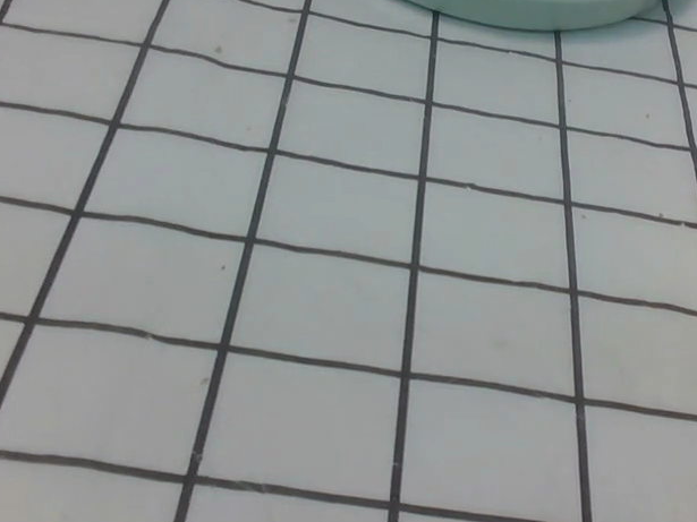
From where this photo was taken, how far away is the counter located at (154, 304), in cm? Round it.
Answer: 27 cm
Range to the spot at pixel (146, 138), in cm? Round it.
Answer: 31 cm
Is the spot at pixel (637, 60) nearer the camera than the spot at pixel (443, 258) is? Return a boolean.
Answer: false
